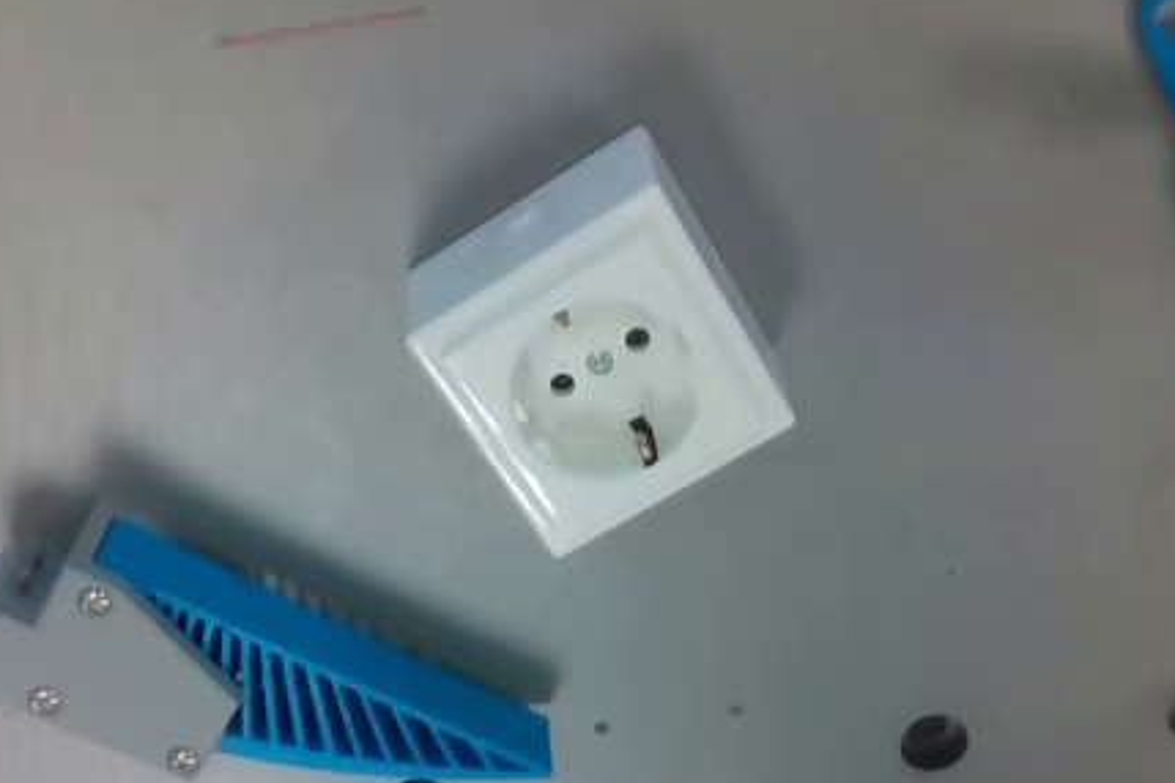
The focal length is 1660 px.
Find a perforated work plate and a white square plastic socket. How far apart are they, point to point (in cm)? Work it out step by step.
Perforated work plate: pixel (9, 247), depth ≈ 37.5 cm
White square plastic socket: pixel (587, 335), depth ≈ 35.1 cm
Offset across the image ≈ 13.1 cm
Depth offset = 37.5 - 35.1 = 2.4 cm
Total distance = √(offset across the image² + depth offset²) = √(13.1² + 2.4²) = 13.3 cm
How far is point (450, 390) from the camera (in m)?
0.341
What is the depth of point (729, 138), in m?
0.369
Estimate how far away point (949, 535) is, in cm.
41.8
